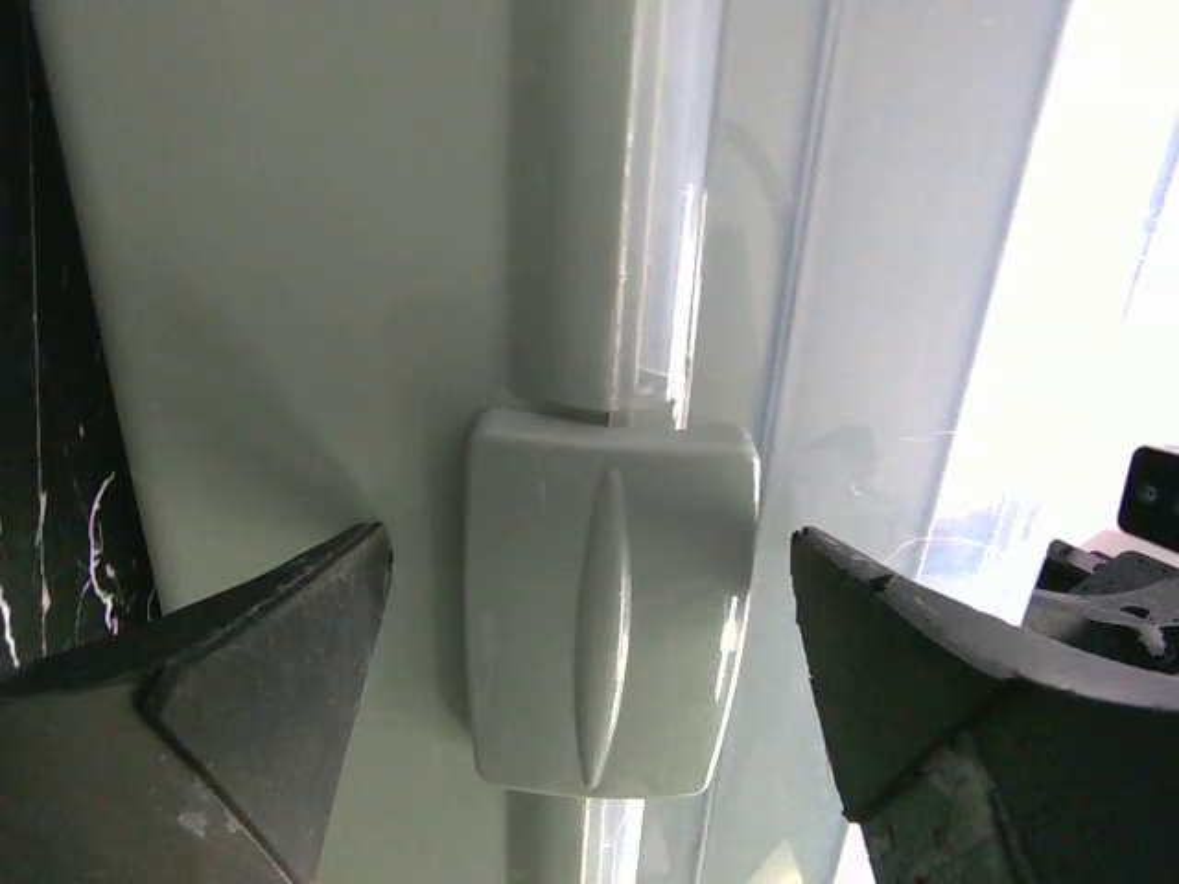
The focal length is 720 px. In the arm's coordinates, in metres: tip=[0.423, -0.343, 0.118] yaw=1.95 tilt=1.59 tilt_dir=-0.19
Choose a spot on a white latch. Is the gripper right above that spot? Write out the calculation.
White latch: at (608, 599)
Where the gripper would land: (410, 539)
Error right in the image ≈ 0.012 m
Error up in the image ≈ 0.011 m (measured in the arm's xy plane; from this camera angle, the point appears below the landing spot)
Image right, in the arm's axes = (cos(yaw), sin(yaw)) = (cos(1.95), sin(1.95)) = (-0.370, 0.929)
Image up, in the arm's axes = (-sin(yaw), cos(yaw)) = (-0.929, -0.370)
Move = error right * image right + error up * image up = 0.012 * (-0.370, 0.929) + 0.011 * (-0.929, -0.370) = (-0.015, 0.007) m
Goal = tip + move = (0.423, -0.343) + (-0.015, 0.007) = (0.408, -0.336) m
Distance to move = sqrt((-0.015)^2 + 0.007^2) = 0.017 m
Lined up (within 0.02 m)? 0.017 < 0.02, so yes
